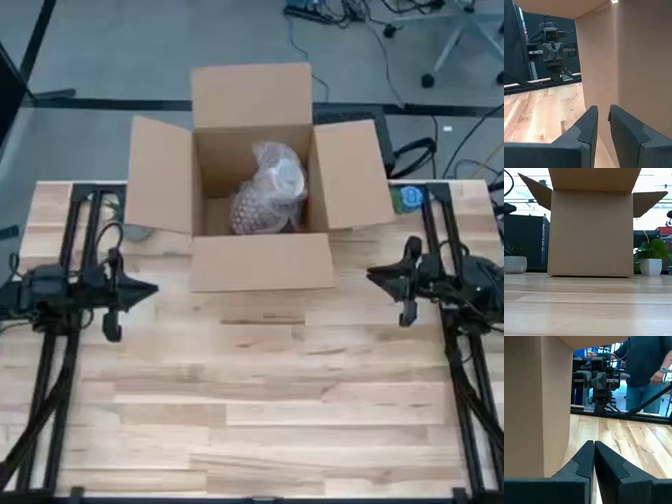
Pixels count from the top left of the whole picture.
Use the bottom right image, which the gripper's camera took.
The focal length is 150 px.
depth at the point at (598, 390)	70.3 centimeters.
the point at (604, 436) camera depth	53.4 centimeters.
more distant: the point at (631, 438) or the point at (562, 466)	The point at (631, 438).
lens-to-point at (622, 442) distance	50.6 centimeters.
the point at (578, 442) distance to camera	47.3 centimeters.
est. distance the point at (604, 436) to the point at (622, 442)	6.6 centimeters.
